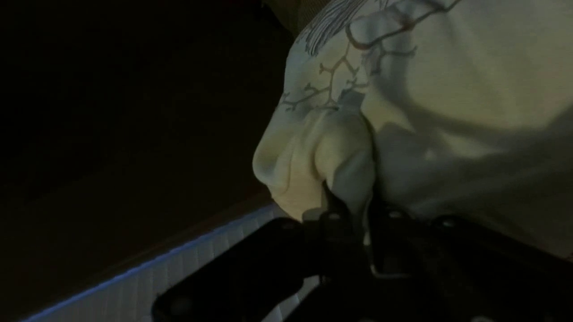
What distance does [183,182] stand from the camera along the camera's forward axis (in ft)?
3.354

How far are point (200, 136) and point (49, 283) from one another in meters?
0.612

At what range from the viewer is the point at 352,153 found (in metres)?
0.140

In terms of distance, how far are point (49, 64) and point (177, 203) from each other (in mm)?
890

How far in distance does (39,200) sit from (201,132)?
597 mm

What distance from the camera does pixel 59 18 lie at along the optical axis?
1.251m

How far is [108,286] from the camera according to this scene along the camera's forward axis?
38.72 inches

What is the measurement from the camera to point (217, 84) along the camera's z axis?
116.9cm

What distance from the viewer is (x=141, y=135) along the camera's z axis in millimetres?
1152

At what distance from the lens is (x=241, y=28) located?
128.9 cm

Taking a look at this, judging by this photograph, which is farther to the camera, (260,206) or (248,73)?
(248,73)

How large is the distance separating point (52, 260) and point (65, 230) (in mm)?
91

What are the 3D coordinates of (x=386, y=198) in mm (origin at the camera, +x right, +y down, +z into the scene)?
(42, 15, 140)

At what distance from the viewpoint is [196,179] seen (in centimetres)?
101.7

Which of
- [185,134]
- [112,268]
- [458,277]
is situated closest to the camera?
[458,277]

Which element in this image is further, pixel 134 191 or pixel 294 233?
pixel 134 191

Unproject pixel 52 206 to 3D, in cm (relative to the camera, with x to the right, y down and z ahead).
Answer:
(-77.8, 14.3, 108.4)

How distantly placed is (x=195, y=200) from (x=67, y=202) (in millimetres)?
454

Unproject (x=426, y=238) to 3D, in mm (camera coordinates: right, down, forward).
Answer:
(44, 24, 104)

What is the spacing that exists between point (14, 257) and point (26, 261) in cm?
5.1

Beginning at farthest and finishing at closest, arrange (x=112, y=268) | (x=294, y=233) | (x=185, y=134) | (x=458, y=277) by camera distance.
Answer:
(x=185, y=134), (x=112, y=268), (x=294, y=233), (x=458, y=277)

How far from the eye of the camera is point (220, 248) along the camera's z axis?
94.0 cm
